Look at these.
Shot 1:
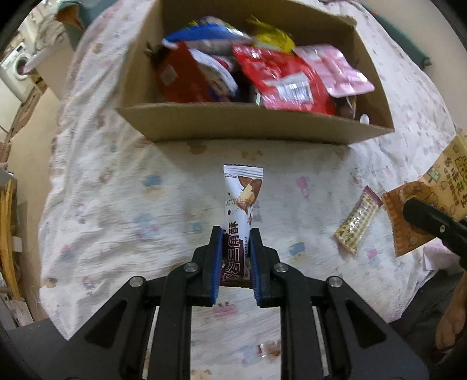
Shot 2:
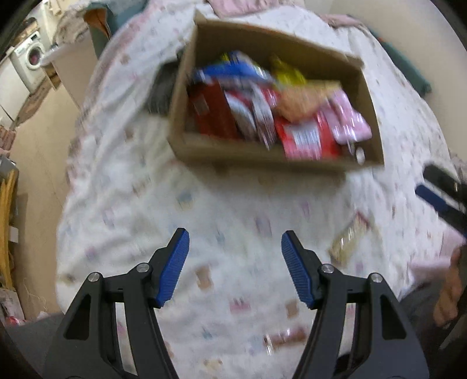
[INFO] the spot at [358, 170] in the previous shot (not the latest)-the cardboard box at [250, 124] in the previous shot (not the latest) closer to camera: The cardboard box at [250, 124] in the previous shot (not the latest)
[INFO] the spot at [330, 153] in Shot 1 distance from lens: 211 millimeters
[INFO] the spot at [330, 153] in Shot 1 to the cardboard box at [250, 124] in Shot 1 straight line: 127 millimeters
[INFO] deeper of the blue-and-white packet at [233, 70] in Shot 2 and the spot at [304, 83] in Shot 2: The spot at [304, 83] in Shot 2
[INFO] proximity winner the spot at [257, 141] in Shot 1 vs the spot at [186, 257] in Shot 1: The spot at [186, 257] in Shot 1
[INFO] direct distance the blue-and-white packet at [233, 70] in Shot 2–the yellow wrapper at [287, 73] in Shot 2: 90 millimeters
